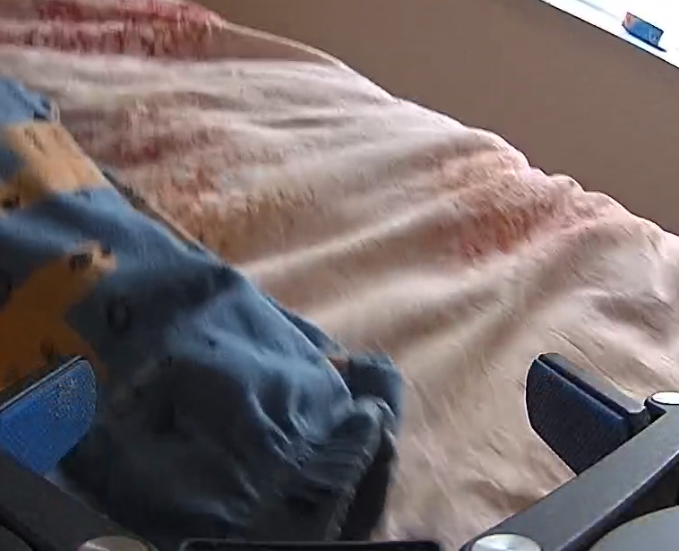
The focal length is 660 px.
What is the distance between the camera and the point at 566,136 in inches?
60.77

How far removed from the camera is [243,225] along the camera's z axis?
0.291 meters

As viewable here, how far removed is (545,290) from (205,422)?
205 millimetres

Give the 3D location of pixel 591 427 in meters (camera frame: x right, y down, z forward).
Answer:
(0.046, 0.028, 0.114)

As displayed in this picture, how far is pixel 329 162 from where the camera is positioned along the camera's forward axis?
1.124 ft

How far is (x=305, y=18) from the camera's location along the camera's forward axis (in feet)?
5.296

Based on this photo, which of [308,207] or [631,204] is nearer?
[308,207]

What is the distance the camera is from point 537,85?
4.982ft

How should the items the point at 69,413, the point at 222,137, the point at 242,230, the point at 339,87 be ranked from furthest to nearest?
1. the point at 339,87
2. the point at 222,137
3. the point at 242,230
4. the point at 69,413

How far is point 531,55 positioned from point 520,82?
0.240ft

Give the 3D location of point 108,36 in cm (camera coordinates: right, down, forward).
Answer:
(-13.9, -14.2, 36.9)

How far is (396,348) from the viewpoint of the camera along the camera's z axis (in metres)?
0.267

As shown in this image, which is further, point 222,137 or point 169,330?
point 222,137

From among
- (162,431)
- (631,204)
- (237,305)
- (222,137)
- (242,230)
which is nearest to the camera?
(162,431)

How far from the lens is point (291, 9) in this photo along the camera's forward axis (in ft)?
5.296

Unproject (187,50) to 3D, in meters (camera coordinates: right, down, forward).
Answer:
(-0.097, -0.142, 0.403)

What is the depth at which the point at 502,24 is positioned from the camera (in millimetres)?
1487

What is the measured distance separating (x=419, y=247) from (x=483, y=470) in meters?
0.126

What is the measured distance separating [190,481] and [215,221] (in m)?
0.142

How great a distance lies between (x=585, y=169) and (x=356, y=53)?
0.640 meters

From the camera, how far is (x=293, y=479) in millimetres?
167

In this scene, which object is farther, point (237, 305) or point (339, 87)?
point (339, 87)

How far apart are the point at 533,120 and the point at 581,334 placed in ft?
4.458
